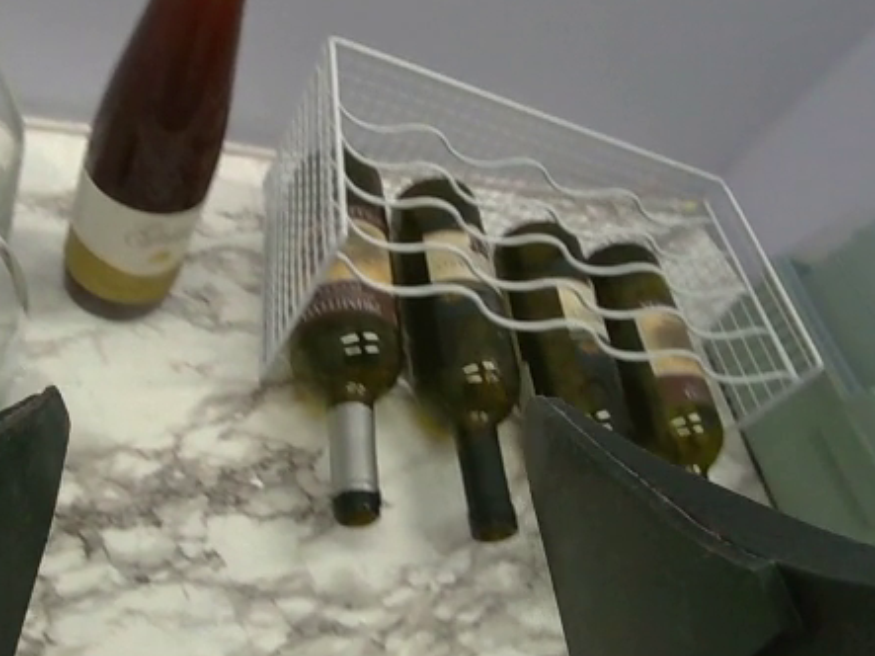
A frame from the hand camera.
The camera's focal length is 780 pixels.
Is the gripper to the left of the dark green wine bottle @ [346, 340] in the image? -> Yes
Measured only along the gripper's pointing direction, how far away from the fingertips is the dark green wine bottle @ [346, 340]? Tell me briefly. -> About 218 mm.
